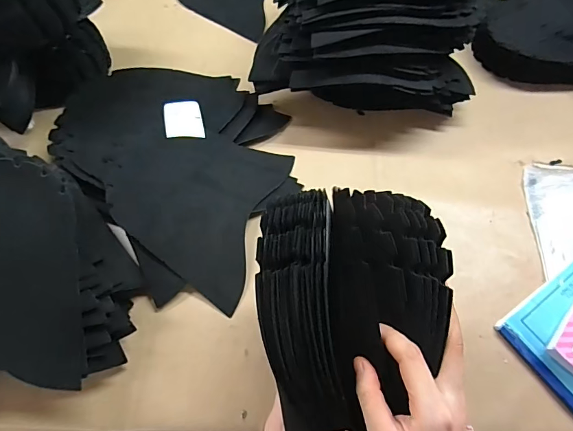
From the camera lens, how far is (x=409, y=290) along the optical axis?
0.293m

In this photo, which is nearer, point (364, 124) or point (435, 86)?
point (435, 86)

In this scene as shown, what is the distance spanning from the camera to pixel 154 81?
0.623 meters

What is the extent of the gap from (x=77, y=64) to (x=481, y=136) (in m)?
0.653

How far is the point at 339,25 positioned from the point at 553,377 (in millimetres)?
512

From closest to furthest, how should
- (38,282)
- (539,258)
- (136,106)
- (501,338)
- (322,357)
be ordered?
(322,357) < (38,282) < (501,338) < (539,258) < (136,106)

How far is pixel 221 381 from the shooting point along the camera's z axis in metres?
0.477

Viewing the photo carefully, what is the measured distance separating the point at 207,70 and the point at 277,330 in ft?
1.819

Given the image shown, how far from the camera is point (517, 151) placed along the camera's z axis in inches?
23.93

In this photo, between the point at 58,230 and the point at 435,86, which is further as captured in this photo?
the point at 435,86

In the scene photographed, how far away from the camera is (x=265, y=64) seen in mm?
579

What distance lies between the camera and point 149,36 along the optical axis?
744 mm

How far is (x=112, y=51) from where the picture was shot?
719 millimetres

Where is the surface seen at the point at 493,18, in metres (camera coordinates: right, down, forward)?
(0.364, -0.345, 0.669)

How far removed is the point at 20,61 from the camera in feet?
1.849

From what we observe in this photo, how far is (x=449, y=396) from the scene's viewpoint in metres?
0.269

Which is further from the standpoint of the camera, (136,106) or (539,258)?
(136,106)

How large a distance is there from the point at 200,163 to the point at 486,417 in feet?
1.579

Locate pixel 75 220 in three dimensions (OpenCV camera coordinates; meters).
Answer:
(-0.233, 0.006, 0.448)

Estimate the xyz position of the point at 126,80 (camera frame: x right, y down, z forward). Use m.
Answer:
(-0.249, -0.212, 0.626)

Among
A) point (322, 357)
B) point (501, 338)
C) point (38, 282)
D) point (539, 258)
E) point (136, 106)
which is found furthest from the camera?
point (136, 106)

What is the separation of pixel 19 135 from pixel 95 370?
39.6 cm

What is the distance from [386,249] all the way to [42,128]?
1.924 feet
